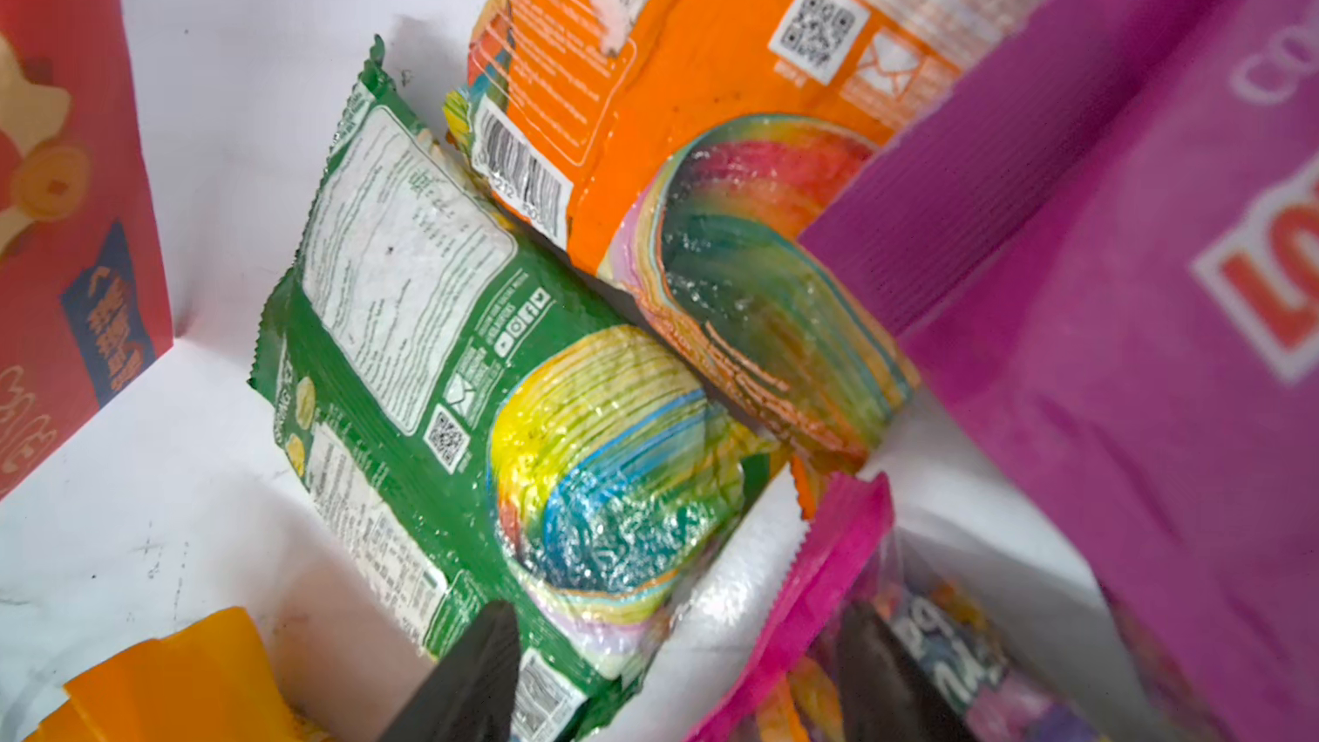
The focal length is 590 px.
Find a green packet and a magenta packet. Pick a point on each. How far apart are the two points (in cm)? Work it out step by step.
Green packet: at (522, 461), depth ≈ 13.1 cm
Magenta packet: at (1185, 254), depth ≈ 5.7 cm
Difference across the image ≈ 9.2 cm
Depth difference = 13.1 − 5.7 = 7.4 cm
Straight-line distance = √(difference across the image² + depth difference²) = √(9.2² + 7.4²) = 11.8 cm
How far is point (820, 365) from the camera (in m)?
0.107
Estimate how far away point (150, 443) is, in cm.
26.0
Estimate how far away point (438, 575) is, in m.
0.152
